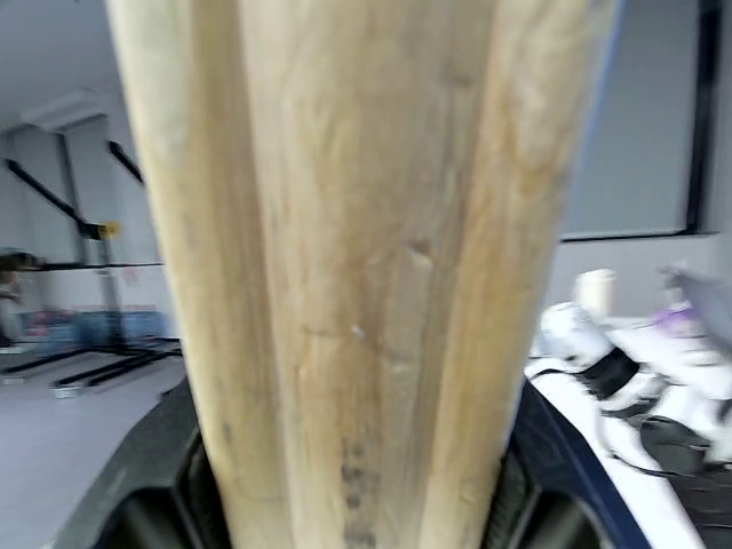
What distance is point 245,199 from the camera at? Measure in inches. 1.7 in or so.
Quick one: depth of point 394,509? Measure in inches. Somewhere near 2.5 in.
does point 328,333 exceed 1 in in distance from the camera Yes.
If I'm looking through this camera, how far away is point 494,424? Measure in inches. The camera is 2.2 in from point 494,424.
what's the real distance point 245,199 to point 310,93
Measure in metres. That's roughly 0.014 m.
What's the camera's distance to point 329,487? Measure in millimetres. Depth: 60 mm.
